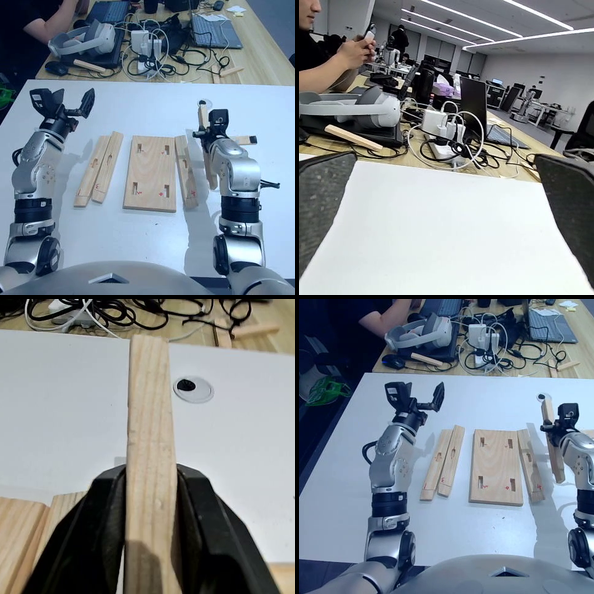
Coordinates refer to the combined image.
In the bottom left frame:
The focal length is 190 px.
Query: Is pixel (276,335) further away from the camera than the round grommet at (192,389)?
[a] Yes [b] No
Result: a
Query: The round grommet at (192,389) to pixel (276,335), how far?
[a] 310mm [b] 499mm
Result: a
Query: How far does pixel (263,424) sit from the held slat at (149,409)?
[a] 430mm [b] 202mm
Result: b
Query: From the camera, how far is the held slat at (149,409)?
[a] 101mm [b] 203mm
Result: a
Query: camera distance: pixel (185,387) less than pixel (263,424)?
[a] No [b] Yes
Result: a
Query: For this image, is pixel (15,544) less than 200mm away from the camera?
[a] Yes [b] No
Result: a
Query: Tell me the distance between the camera and pixel (77,370).
[a] 1383mm [b] 3005mm [c] 637mm [d] 293mm
Result: d
Query: Does pixel (81,416) lie farther from the camera than pixel (49,471)?
[a] Yes [b] No
Result: a
